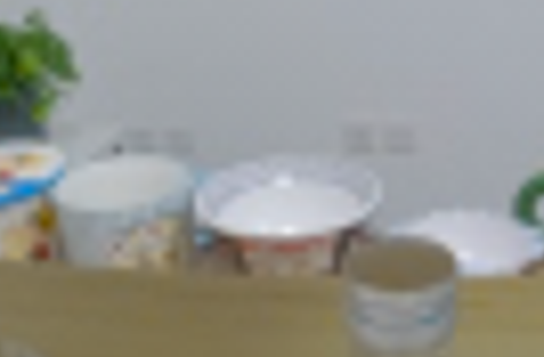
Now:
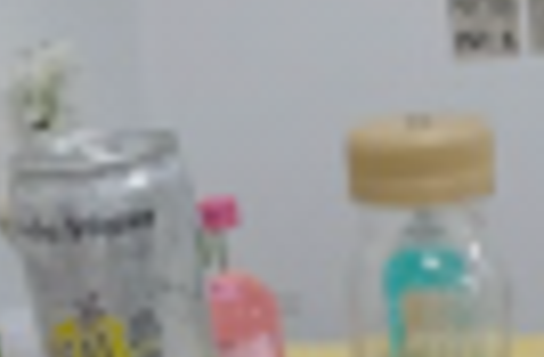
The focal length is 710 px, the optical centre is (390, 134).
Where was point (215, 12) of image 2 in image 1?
out of view
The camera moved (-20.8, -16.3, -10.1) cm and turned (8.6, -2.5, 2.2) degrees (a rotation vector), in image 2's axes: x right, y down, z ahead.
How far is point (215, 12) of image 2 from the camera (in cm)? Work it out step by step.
Same point in image 1: out of view, so can't triangulate
Depth ≈ 202.0 cm
